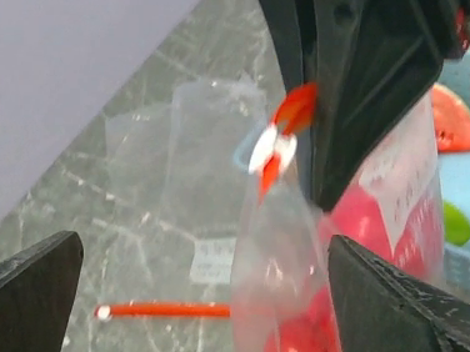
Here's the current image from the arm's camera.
1. do i go right to grab the fruit seen at column 458, row 134?
(A) Yes
(B) No
(A) Yes
2. fingertips to the fruit seen at column 458, row 134, forward component along the approach axis only?
(A) 138.3 cm
(B) 81.2 cm
(C) 28.0 cm
(D) 47.7 cm
(C) 28.0 cm
